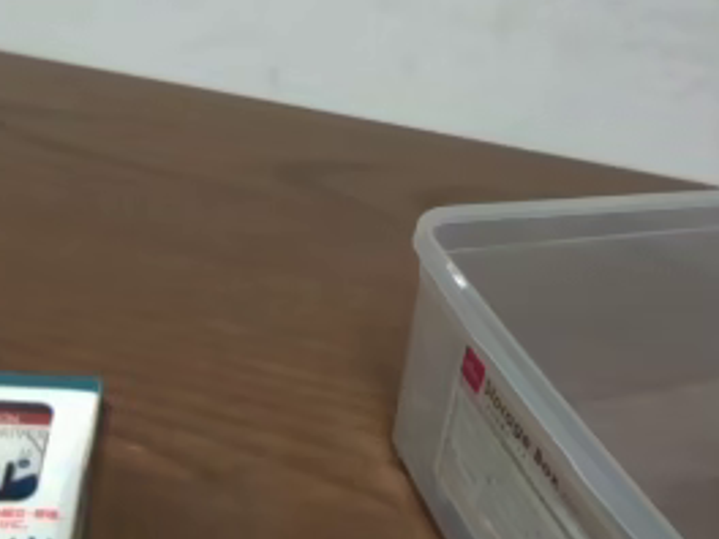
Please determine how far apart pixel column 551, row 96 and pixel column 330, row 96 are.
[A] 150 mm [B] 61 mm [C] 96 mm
A
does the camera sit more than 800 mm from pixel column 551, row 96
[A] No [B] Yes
A
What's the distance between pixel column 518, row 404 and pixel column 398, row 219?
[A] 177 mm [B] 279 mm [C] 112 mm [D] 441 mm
B
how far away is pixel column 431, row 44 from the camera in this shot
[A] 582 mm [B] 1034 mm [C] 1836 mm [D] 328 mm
A
